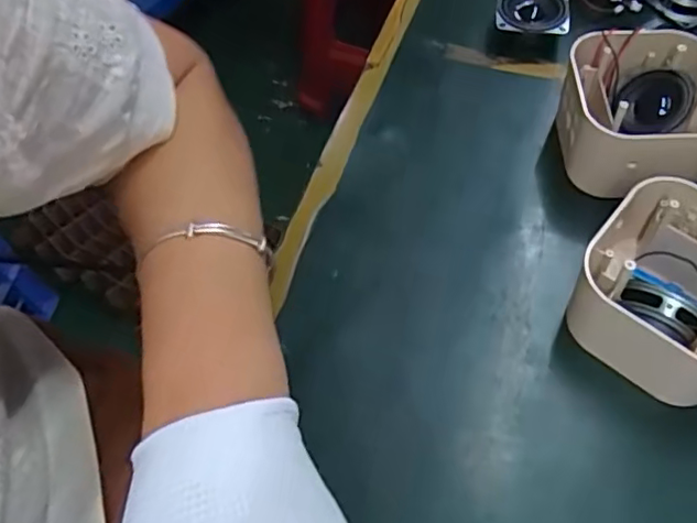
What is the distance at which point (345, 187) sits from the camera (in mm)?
416

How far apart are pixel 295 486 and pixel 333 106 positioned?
113.7 centimetres

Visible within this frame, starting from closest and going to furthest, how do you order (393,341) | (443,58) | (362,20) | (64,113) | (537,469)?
1. (64,113)
2. (537,469)
3. (393,341)
4. (443,58)
5. (362,20)

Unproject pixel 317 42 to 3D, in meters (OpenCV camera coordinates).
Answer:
(-0.059, -0.438, 1.273)

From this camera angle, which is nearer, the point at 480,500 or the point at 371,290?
the point at 480,500

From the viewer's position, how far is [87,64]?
0.281 m

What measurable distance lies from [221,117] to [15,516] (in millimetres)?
243

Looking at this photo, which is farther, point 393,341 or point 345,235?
point 345,235

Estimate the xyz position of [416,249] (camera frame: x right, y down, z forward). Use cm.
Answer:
(4.1, -0.7, 37.5)

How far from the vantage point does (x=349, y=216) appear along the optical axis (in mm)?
403

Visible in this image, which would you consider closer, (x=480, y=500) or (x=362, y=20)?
(x=480, y=500)

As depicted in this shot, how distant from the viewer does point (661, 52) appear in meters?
0.382

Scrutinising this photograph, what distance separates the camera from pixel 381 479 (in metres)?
0.321

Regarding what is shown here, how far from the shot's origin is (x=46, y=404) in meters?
0.407

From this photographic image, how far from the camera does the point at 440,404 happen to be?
33.3 cm

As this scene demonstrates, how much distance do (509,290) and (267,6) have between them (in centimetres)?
109.9

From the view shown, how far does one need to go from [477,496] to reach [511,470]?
2.1 cm

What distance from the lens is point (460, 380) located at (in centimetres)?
33.7

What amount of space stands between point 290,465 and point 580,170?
0.237m

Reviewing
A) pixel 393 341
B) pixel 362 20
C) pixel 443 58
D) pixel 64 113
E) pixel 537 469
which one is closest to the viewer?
pixel 64 113

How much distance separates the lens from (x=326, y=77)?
1.289 meters

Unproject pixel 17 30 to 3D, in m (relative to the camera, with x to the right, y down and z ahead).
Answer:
(-0.125, -0.088, 0.254)

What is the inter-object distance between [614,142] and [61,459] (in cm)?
36.6
